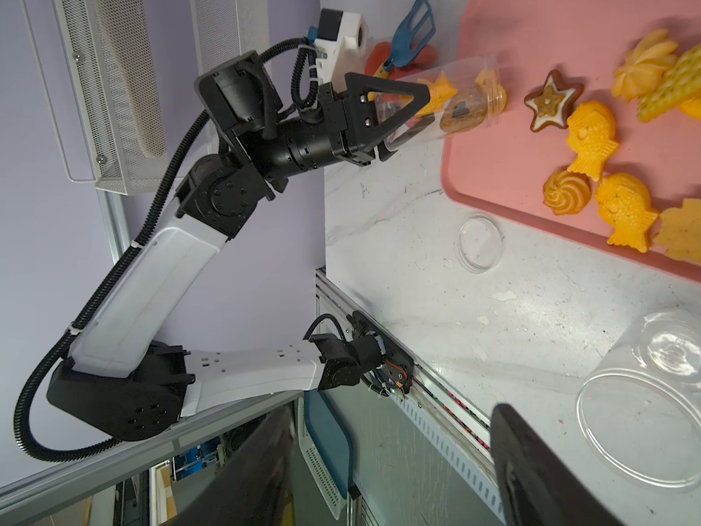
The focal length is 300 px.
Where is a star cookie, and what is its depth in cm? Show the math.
Position in the image: (552, 104)
Edge pixels: (529, 93), (571, 111)
Apparent span = sqrt((571 - 529)^2 + (111 - 93)^2) = 46 px
Physical span: about 4.1 cm
Distance from the camera = focal length * physical span / apparent span = 300 * 4.1 / 46 = 26.7 cm
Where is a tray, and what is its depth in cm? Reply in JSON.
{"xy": [570, 28], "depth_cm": 27.0}
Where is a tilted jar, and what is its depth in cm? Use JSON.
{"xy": [458, 103], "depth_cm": 29.6}
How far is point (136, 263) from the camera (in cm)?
29.7
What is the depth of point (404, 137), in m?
0.316
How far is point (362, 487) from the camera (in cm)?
81.1
